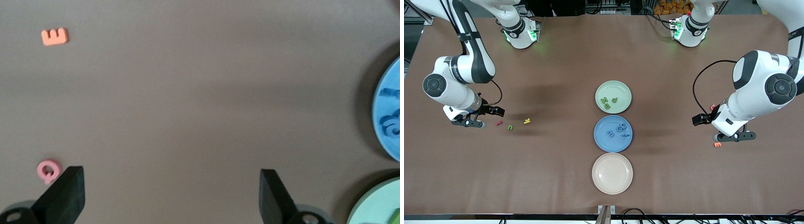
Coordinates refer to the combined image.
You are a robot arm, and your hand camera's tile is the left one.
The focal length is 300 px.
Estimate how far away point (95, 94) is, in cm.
42.9
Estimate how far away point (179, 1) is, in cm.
40.3
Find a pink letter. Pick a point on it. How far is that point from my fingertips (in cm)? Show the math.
Where the fingertips would meet: at (172, 183), depth ≈ 16.4 cm
Pink letter: at (50, 171), depth ≈ 45.4 cm
Ahead = object depth - fingertip depth = 45.4 - 16.4 = 29.0 cm
Right of the fingertips ≈ -20.5 cm
Down from the fingertips ≈ 9.2 cm
Total distance = sqrt(ahead^2 + right^2 + down^2) = sqrt(29.0^2 + (-20.5)^2 + 9.2^2) = 36.7 cm
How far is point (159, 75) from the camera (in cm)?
42.4
